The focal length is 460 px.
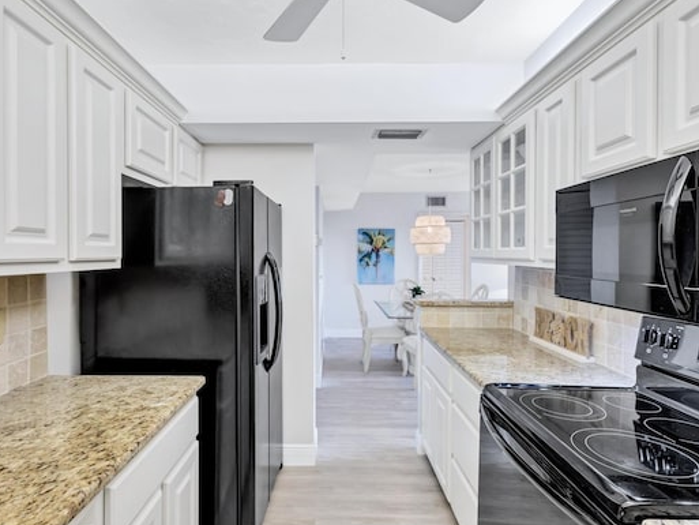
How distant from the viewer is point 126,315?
1.97m

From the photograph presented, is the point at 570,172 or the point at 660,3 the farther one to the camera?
the point at 570,172

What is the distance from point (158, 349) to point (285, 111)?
1.50 metres

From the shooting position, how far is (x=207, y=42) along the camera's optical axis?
2414 mm

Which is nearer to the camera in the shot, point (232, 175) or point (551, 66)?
point (551, 66)

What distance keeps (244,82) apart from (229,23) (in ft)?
1.56

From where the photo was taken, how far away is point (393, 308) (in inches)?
241

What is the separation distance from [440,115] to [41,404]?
232cm

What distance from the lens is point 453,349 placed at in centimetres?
241

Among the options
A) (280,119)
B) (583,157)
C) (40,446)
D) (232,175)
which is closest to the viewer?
(40,446)

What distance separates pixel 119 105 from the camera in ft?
5.92

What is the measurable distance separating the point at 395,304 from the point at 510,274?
330 centimetres

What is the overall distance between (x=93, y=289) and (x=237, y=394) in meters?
0.79

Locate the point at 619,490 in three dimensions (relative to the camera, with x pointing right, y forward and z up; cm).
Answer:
(57, 98, -48)

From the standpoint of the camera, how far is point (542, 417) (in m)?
1.41

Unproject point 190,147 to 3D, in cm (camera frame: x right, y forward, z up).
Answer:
(-101, 282, 72)

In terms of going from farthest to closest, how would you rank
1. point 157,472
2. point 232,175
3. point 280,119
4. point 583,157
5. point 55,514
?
point 232,175
point 280,119
point 583,157
point 157,472
point 55,514

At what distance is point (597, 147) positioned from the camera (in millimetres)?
1692

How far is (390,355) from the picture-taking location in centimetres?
654

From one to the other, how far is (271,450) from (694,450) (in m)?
2.07

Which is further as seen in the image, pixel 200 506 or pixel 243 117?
pixel 243 117

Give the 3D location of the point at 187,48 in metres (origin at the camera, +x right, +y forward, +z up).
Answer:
(-0.90, 2.47, 1.18)

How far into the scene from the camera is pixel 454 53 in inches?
102
